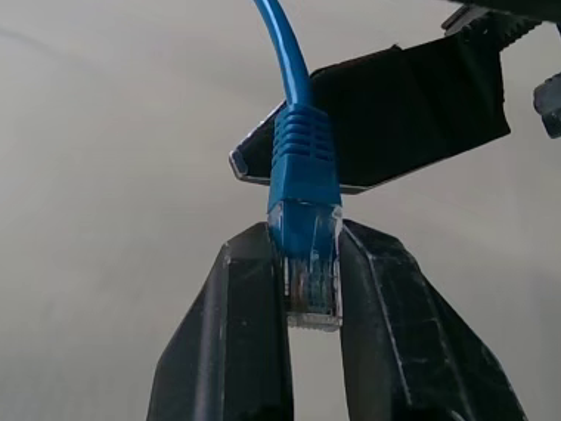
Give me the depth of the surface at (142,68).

0.256 m

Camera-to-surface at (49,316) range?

0.170 m

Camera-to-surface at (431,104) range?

0.141 m

